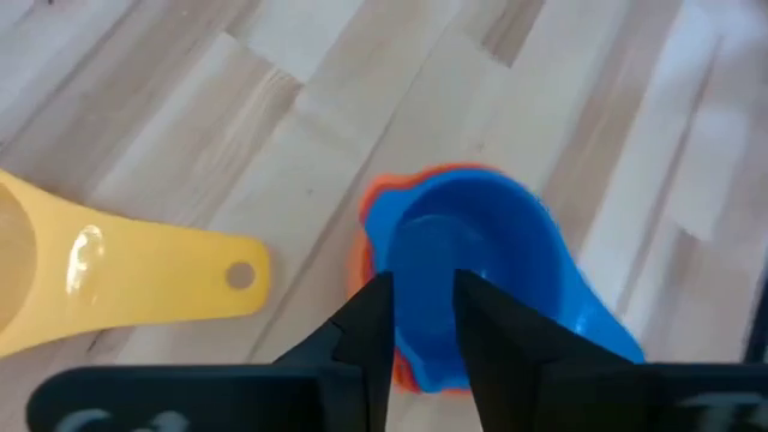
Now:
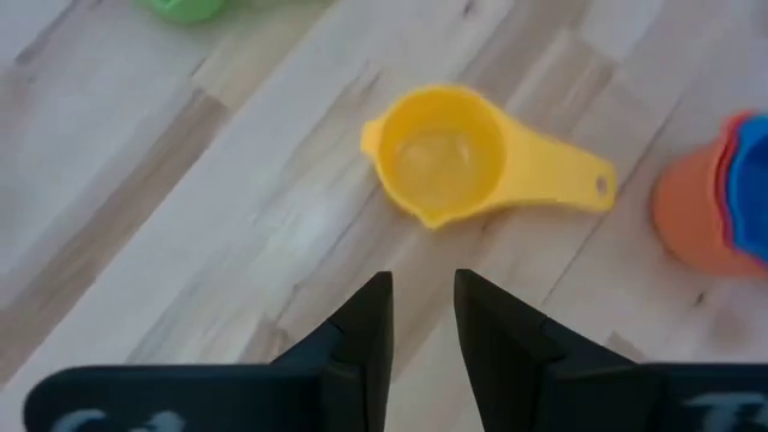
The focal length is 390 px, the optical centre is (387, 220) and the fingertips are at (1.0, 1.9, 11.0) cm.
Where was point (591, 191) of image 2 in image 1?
[217, 286]
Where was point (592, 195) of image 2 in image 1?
[220, 291]
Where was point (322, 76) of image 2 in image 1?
out of view
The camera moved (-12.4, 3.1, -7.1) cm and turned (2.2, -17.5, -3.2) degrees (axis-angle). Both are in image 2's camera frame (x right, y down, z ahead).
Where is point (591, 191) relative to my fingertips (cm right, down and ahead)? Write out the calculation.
Same point in image 1: (217, 286)
Lens distortion: small
Corrected for the turn = (217, 286) rotated by (-2.2, 17.5, 3.2) degrees = (342, 290)
Shift in x = 342 - 591 = -249 px
Pixels from centre = 342 - 387 = -45 px
Depth = (focal length × move right - pixels from centre × move ahead) / shift = (390 × (-12.4) - (-45) × (-7.1)) / (-249) = (-4836 - 319.5) / (-249) = -5155.5 / (-249) = 20.7 cm
Right of the camera = (x - centre x) × depth / focal length = (591 - 387) × 20.7 / 390 = 10.8 cm
Down from the camera = (y - centre y) × depth / focal length = (191 - 220) × 20.7 / 390 = -1.5 cm
Offset = (right, down, depth) - fingertips = (10.8, -1.5, 20.7) - (1.0, 1.9, 11.0) = (9.8, -3.4, 9.7) cm
Would the fingertips close on that exact spot? no
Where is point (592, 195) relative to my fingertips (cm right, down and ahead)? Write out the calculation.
Same point in image 1: (220, 291)
Lens distortion: small
Corrected for the turn = (220, 291) rotated by (-2.2, 17.5, 3.2) degrees = (344, 295)
Shift in x = 344 - 592 = -248 px
Pixels from centre = 344 - 387 = -43 px
Depth = (focal length × move right - pixels from centre × move ahead) / shift = (390 × (-12.4) - (-43) × (-7.1)) / (-248) = (-4836 - 305.3) / (-248) = -5141.3 / (-248) = 20.7 cm
Right of the camera = (x - centre x) × depth / focal length = (592 - 387) × 20.7 / 390 = 10.9 cm
Down from the camera = (y - centre y) × depth / focal length = (195 - 220) × 20.7 / 390 = -1.3 cm
Offset = (right, down, depth) - fingertips = (10.9, -1.3, 20.7) - (1.0, 1.9, 11.0) = (9.9, -3.2, 9.7) cm
Would the fingertips close on that exact spot? no
